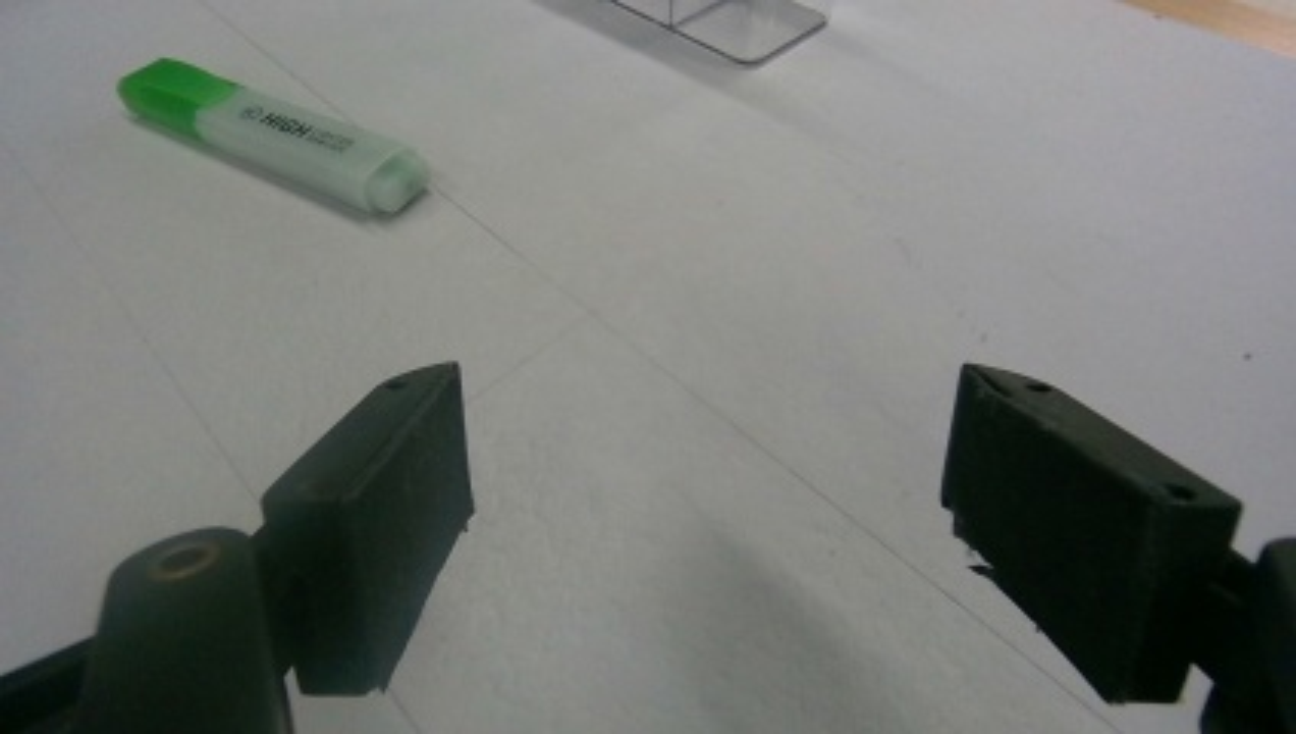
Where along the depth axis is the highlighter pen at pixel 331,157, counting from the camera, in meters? 0.202 meters.
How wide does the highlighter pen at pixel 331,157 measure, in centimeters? 2.3 centimeters.
